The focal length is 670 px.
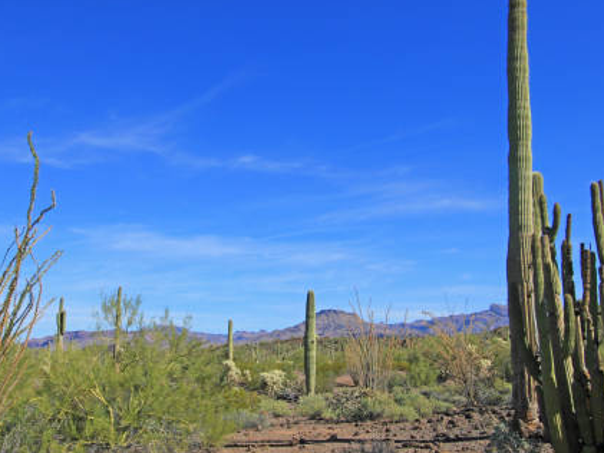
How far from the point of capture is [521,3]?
35.0 feet

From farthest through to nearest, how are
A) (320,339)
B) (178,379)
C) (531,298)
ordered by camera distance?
(320,339)
(178,379)
(531,298)

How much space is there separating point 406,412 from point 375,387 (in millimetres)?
3021

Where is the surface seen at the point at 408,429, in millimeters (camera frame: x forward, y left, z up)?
(12902, -2018, -3876)

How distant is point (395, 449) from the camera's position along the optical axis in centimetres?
1005

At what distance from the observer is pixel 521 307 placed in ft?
29.7

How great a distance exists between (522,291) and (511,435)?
2.26 meters

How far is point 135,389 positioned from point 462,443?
525cm

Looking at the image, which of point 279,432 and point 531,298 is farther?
point 279,432

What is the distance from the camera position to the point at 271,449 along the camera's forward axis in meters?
11.5

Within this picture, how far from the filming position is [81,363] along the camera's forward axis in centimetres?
1038

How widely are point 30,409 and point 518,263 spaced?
7.02 metres

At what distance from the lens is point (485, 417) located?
13541 mm

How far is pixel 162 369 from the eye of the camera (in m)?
10.6

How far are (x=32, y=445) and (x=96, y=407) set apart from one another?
1148 millimetres

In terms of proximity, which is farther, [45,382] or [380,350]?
[380,350]

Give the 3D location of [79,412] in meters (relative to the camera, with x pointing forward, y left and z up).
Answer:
(9.87, 3.32, -2.77)

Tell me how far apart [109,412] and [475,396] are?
31.7 feet

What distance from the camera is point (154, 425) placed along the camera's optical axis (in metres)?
10.1

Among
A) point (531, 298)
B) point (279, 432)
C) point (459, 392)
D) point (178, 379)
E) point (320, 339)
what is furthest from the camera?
point (320, 339)

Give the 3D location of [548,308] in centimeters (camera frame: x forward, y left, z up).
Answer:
(726, -261, -88)

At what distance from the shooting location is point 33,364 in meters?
10.7

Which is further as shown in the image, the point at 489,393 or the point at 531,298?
the point at 489,393
